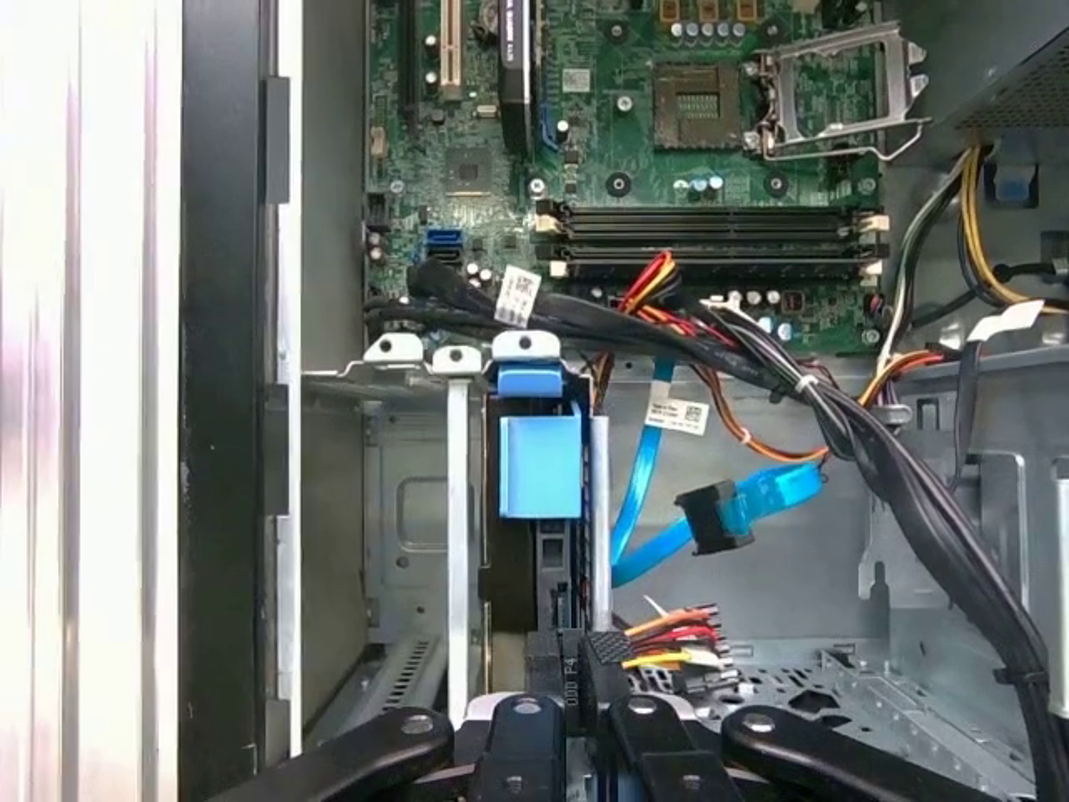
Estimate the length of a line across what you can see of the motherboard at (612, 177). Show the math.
Actual size: about 24.4 cm
Opposite edges: (368, 177), (879, 177)
Apparent size = 879 - 368 = 511 px
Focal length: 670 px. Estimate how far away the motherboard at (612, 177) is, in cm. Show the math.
Depth = focal length * actual size / apparent size = 670 * 24.4 / 511 = 32.0 cm
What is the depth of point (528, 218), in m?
0.314
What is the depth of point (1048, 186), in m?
0.324
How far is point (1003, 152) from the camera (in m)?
0.311
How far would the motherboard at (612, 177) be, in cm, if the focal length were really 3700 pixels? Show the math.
Depth = focal length * actual size / apparent size = 3700 * 24.4 / 511 = 176.7 cm
